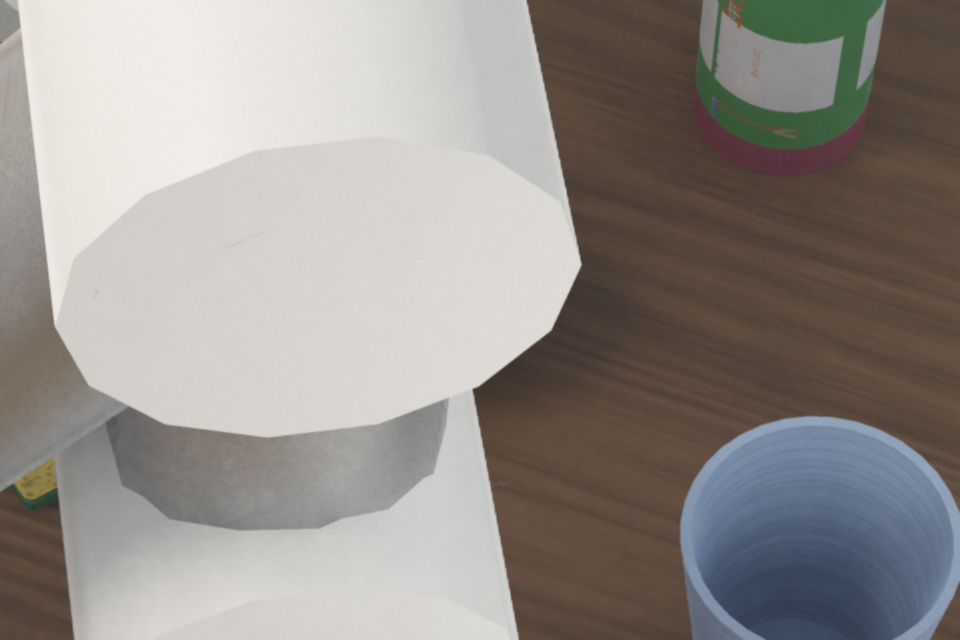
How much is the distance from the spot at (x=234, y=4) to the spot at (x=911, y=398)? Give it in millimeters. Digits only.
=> 473
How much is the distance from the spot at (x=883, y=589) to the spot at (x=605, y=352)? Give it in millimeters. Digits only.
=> 134
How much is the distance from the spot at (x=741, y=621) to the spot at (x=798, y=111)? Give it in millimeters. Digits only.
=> 170
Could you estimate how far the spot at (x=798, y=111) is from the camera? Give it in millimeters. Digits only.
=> 1147
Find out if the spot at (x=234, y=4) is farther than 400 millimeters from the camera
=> Yep
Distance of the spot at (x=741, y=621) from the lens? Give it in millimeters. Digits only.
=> 1077
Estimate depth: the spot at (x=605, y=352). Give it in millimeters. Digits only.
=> 1139
